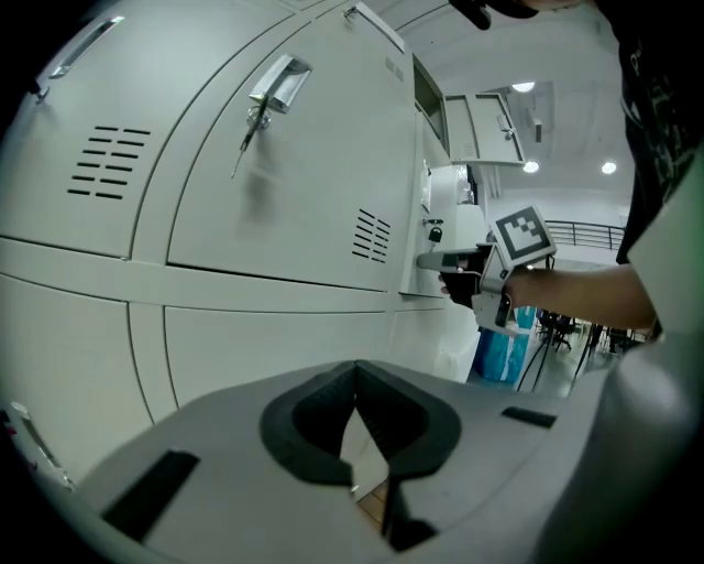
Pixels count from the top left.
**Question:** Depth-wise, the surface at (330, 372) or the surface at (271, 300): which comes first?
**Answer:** The surface at (330, 372).

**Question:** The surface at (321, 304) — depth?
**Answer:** 7.0 inches.

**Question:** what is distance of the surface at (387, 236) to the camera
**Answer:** 9.6 inches.

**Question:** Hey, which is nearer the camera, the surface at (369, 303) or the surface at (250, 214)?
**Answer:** The surface at (250, 214).

